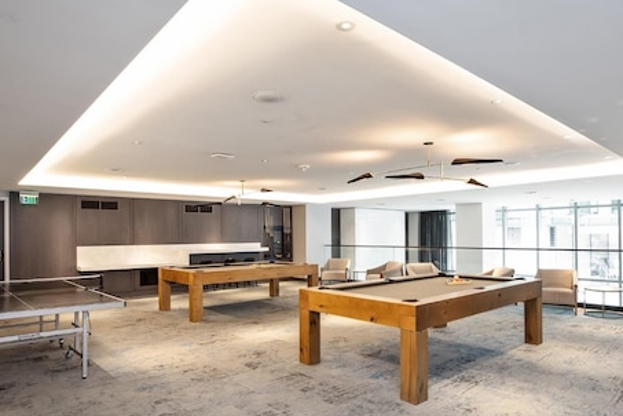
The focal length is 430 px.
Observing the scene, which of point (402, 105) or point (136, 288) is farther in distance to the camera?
point (136, 288)

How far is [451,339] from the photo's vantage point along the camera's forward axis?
16.6 feet

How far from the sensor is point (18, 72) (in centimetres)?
262

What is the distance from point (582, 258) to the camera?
48.2ft

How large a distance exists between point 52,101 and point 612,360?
539cm

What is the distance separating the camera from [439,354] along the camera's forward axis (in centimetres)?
444

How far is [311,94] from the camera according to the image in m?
3.41

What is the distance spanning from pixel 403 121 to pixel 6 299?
13.4 feet

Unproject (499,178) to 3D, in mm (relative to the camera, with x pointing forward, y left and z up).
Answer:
(7869, -3504, 542)

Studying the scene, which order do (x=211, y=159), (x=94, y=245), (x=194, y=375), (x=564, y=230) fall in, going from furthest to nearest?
(x=564, y=230), (x=94, y=245), (x=211, y=159), (x=194, y=375)

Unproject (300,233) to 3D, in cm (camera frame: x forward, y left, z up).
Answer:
(1246, 29, -75)

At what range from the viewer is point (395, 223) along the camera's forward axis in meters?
15.9

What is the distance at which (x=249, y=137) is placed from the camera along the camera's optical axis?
4.77 m

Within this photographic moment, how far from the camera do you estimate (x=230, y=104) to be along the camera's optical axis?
12.1 ft

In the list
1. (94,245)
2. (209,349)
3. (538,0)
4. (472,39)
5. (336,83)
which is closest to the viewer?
(538,0)

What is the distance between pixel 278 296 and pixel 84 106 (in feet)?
20.4

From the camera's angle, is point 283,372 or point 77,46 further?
point 283,372

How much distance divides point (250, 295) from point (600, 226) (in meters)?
11.7

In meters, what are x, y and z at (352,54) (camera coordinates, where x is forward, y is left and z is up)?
(2.72, -0.26, 0.94)

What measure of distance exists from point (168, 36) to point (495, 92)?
94.2 inches

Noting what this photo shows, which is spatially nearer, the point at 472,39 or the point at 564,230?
the point at 472,39

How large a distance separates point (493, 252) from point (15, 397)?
13175mm

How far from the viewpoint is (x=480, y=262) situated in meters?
12.9
